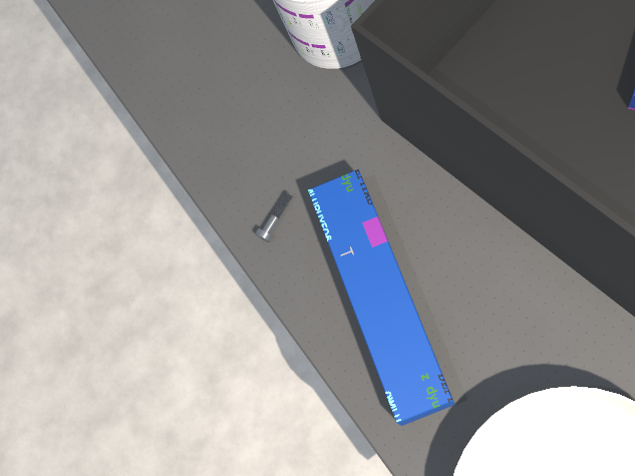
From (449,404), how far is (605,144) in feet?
0.879

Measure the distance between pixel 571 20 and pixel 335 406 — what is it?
82.5 centimetres

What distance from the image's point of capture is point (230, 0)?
84.9 cm

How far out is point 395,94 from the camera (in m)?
0.675

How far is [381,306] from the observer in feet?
2.262

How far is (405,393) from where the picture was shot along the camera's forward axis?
26.20 inches

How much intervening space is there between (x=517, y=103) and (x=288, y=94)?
0.217 meters

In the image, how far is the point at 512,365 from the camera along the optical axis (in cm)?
69.1

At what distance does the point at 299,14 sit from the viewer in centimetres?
70.9

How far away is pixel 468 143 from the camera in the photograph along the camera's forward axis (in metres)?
0.636

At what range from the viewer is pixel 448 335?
0.709m

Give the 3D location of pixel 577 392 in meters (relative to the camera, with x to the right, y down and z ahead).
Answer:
(0.201, 0.119, 0.632)

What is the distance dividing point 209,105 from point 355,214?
0.670 feet

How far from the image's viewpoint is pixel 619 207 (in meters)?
0.706

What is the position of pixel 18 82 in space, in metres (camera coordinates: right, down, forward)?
(-0.601, -0.313, 1.712)

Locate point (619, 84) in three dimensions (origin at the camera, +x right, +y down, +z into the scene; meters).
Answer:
(0.272, -0.138, 0.737)
